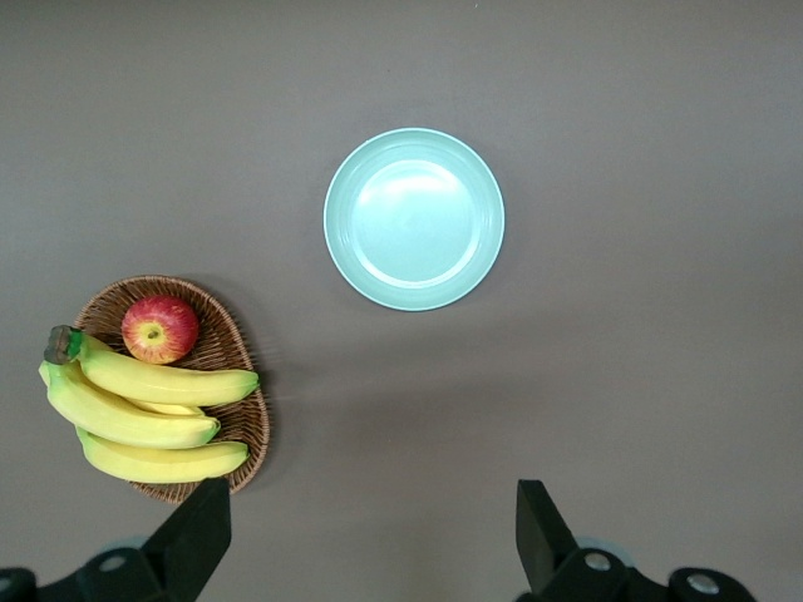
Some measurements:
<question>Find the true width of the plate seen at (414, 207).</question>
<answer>About 19.7 centimeters across.</answer>
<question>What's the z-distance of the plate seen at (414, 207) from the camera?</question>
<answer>54.7 centimeters, roughly.</answer>
